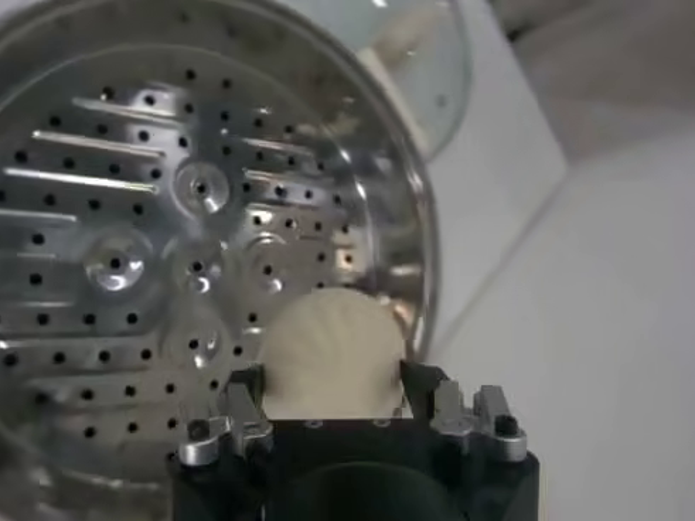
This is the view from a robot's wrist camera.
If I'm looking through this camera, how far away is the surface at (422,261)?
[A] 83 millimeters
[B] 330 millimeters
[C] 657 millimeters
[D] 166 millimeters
[B] 330 millimeters
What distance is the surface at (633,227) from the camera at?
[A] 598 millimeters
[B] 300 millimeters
[A] 598 millimeters
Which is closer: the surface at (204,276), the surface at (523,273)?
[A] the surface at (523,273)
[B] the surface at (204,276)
[B] the surface at (204,276)
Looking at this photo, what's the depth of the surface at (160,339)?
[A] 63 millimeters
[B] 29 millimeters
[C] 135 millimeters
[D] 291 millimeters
[D] 291 millimeters
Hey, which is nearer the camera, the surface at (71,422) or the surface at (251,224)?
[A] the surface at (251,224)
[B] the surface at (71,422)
[B] the surface at (71,422)
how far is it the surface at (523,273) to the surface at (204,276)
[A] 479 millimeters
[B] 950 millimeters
[A] 479 millimeters
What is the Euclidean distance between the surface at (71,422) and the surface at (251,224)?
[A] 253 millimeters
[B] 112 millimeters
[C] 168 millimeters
[C] 168 millimeters
